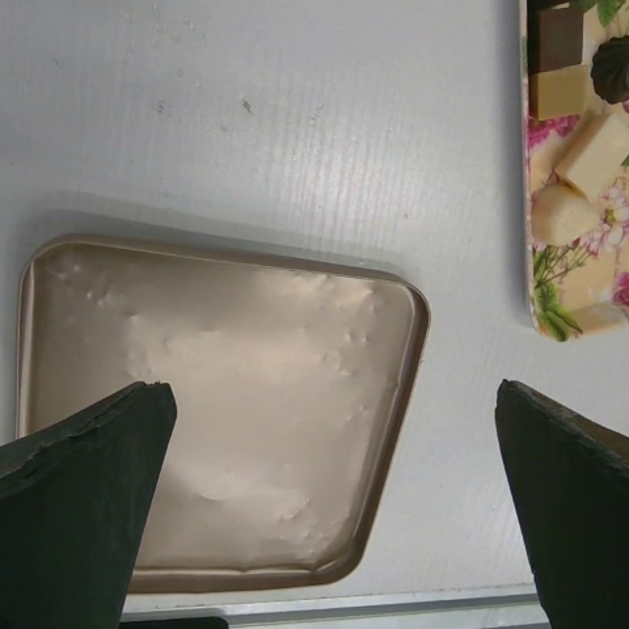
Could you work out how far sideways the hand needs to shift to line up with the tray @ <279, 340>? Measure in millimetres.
26 left
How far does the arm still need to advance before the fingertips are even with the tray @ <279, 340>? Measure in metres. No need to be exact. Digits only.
0.09
